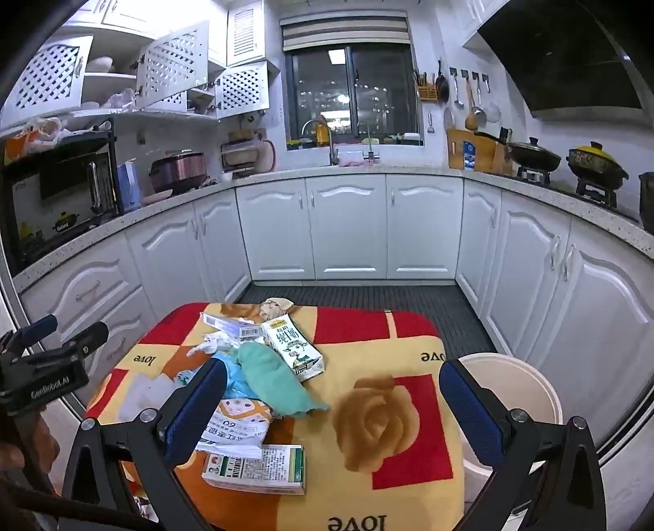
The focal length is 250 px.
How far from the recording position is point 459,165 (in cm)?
130.5

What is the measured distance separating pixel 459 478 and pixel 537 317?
751mm

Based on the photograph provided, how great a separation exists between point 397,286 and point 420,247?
11.44 inches

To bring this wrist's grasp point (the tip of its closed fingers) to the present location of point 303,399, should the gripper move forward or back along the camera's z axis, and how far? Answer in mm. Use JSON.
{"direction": "forward", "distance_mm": 128}

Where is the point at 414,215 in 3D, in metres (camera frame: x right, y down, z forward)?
(0.492, -0.431, 1.358)

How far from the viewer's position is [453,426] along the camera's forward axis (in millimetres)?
234

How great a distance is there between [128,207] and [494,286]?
1.618 meters

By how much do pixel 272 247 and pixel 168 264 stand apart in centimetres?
81.8

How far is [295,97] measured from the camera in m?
1.598

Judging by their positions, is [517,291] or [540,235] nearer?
[540,235]

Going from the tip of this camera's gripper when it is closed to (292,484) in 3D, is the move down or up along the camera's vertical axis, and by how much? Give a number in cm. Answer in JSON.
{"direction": "down", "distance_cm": 14.2}

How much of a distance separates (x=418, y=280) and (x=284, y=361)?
4.639 ft

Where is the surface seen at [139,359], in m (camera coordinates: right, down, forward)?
(-0.362, 0.133, 0.368)

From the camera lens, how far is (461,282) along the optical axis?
1400mm

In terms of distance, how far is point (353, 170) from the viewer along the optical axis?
127.7 centimetres

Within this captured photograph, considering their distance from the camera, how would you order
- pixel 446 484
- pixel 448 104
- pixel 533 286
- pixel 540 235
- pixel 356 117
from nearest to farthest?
pixel 446 484 < pixel 540 235 < pixel 533 286 < pixel 448 104 < pixel 356 117

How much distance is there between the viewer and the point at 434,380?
0.295 meters

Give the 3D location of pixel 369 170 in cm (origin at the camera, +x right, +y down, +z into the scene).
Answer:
(22.0, -65.5, 126.4)

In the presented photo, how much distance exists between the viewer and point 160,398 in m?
0.244

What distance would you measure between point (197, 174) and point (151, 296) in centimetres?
70.9

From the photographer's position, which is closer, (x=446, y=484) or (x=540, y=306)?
(x=446, y=484)

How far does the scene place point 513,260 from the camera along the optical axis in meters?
0.818

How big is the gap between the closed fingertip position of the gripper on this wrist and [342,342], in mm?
253

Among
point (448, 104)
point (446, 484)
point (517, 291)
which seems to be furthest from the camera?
point (448, 104)

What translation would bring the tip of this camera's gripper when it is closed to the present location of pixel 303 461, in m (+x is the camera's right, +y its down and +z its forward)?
(-0.026, 0.132, 0.076)

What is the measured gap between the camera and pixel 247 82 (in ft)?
3.953

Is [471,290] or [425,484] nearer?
[425,484]
